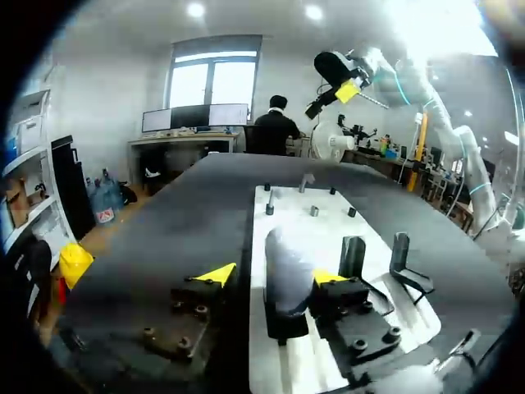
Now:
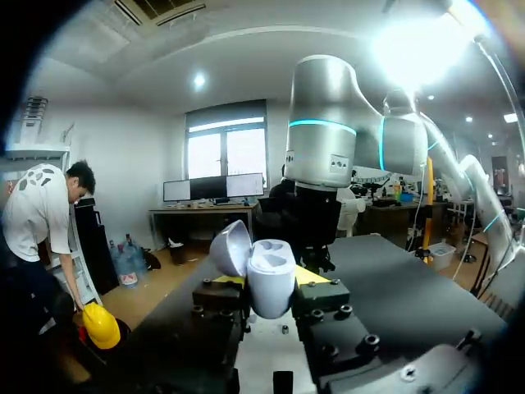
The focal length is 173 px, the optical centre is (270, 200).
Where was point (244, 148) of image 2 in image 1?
[231, 79]
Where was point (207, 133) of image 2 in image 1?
[194, 63]
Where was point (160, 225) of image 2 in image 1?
[137, 156]
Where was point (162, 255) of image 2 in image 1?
[138, 188]
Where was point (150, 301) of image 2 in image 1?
hidden
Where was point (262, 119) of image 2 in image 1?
[254, 53]
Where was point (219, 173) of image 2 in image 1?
[202, 102]
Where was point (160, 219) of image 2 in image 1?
[137, 150]
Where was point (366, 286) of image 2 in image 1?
[373, 195]
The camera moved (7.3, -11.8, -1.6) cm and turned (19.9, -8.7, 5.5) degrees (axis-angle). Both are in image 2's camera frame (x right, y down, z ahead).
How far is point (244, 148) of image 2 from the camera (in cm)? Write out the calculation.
Same point in image 1: (231, 79)
Lens distortion: too large to triangulate
Depth ≈ 298.2 cm
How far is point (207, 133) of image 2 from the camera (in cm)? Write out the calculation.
Same point in image 1: (194, 63)
Lens distortion: too large to triangulate
Depth ≈ 301.2 cm
